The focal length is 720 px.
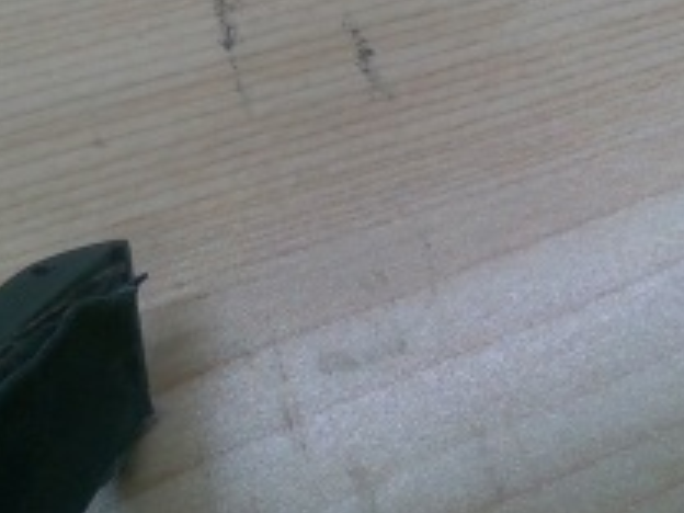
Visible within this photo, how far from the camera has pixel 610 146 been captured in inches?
4.29

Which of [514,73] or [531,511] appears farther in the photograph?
[514,73]

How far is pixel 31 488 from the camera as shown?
0.226 feet

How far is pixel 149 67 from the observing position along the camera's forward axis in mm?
123

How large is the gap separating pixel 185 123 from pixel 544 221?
5.9 cm

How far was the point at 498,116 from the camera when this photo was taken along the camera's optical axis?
0.113 meters

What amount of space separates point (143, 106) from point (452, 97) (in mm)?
51

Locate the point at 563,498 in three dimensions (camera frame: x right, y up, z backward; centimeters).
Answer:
(2.9, -3.1, -9.1)

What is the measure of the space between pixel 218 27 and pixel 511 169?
0.185 ft

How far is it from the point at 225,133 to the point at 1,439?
2.50 inches

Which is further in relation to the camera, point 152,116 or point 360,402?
point 152,116

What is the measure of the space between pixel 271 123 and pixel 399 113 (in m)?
0.021

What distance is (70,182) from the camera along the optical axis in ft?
0.380

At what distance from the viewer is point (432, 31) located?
0.395 feet

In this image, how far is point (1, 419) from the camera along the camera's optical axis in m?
0.065

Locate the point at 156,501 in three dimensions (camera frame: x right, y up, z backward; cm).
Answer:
(-2.4, -3.2, -9.6)

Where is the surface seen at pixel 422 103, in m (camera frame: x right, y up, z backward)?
(0.013, 0.025, -0.115)

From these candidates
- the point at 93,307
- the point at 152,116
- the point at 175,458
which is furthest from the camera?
the point at 152,116

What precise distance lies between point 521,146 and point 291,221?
0.124 feet

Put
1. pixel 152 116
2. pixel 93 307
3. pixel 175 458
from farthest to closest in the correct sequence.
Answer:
pixel 152 116
pixel 175 458
pixel 93 307

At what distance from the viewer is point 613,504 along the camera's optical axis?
9.0 cm

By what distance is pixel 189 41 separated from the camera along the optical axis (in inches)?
4.89

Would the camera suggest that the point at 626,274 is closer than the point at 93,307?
No
